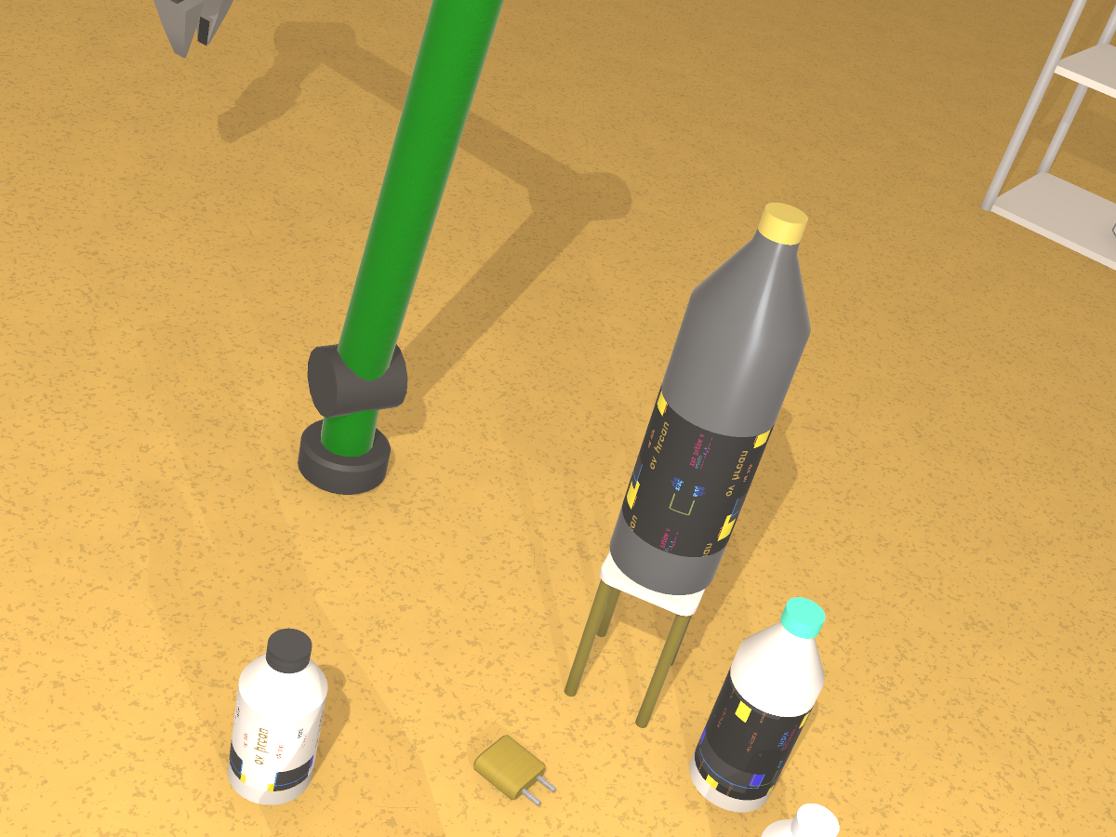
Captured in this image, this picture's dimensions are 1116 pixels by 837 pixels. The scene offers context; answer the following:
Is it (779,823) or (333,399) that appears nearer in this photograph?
(779,823)

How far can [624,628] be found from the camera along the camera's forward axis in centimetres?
117.2

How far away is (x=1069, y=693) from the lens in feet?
4.066

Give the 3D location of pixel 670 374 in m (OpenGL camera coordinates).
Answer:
(0.081, 0.032, -0.933)

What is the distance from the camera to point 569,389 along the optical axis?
4.850 ft

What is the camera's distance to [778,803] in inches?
41.08

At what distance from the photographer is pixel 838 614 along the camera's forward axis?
125.8 centimetres

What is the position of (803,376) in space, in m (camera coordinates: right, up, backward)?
(0.308, 0.053, -1.627)

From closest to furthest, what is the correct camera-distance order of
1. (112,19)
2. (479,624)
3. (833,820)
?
(833,820) < (479,624) < (112,19)

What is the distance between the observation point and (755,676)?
0.960 meters

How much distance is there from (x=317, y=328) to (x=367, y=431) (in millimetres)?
282

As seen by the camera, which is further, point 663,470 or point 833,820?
point 663,470

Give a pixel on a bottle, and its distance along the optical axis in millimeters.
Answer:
(715, 411), 911 millimeters

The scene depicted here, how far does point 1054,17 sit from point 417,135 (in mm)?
3157

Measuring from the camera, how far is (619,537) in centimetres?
101.3

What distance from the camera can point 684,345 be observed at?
913mm

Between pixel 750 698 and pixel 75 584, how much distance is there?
554 mm

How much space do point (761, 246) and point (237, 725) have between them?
19.35 inches
